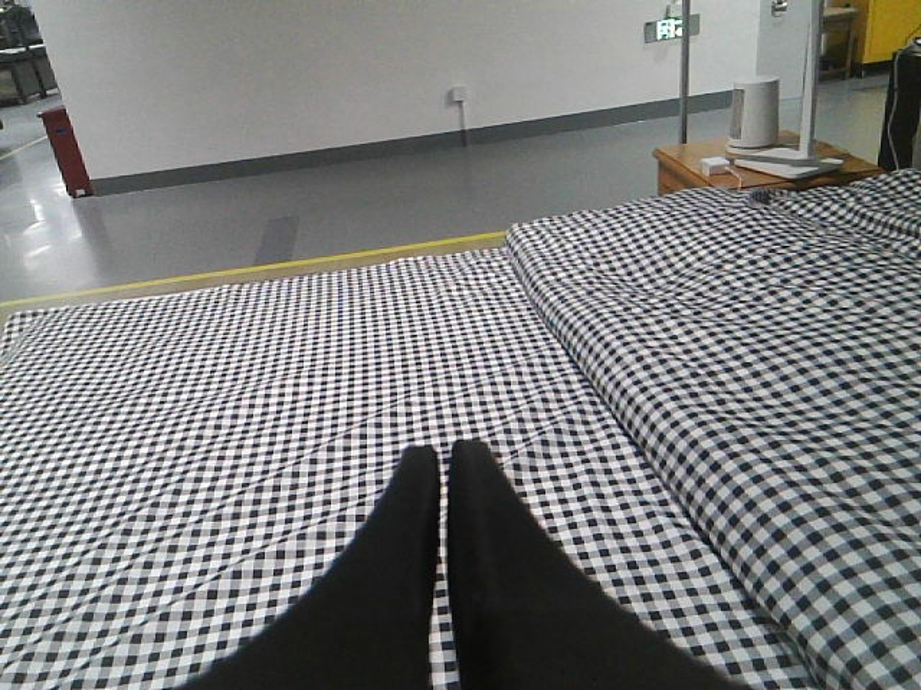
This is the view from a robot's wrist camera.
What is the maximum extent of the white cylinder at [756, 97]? roughly 0.18 metres
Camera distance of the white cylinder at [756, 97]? roughly 1.87 metres
